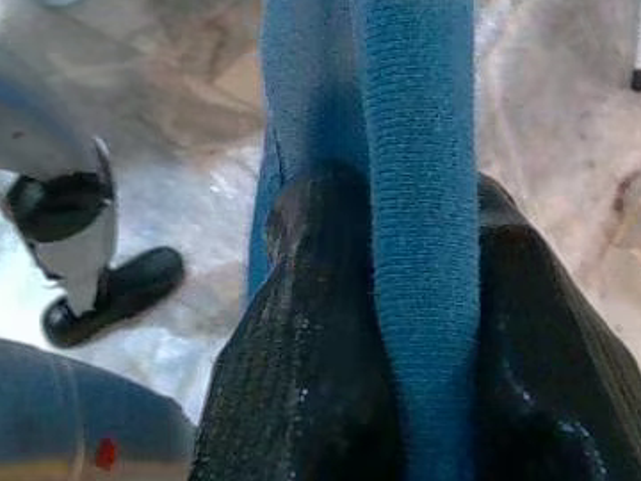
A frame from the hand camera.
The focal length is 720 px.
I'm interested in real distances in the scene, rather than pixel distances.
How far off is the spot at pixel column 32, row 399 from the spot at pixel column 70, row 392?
~3.0 cm
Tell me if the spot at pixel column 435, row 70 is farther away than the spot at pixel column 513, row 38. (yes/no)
No.
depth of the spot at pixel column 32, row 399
The depth is 37.8 cm.
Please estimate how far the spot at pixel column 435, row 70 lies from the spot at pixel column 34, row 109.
Looks like 49.4 cm.
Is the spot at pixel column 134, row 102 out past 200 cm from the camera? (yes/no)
No.
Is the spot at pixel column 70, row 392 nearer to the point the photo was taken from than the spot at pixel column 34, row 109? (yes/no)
Yes.
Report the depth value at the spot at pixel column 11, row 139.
The spot at pixel column 11, row 139 sits about 49.4 cm away.
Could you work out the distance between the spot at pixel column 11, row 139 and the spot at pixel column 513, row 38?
approx 83.1 cm
